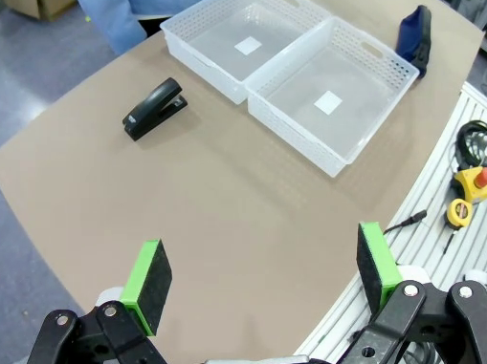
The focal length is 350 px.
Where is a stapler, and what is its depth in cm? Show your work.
Pixel: (155, 108)
Opposite edges: (124, 129), (181, 88)
Apparent size = √((181 - 124)² + (129 - 88)²) = 70 px
Physical size ≈ 11.7 cm
Distance = focal length × physical size / apparent size = 350 × 11.7 / 70 = 58.5 cm
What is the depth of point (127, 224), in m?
0.501
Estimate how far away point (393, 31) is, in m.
0.787
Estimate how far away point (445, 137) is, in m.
0.800
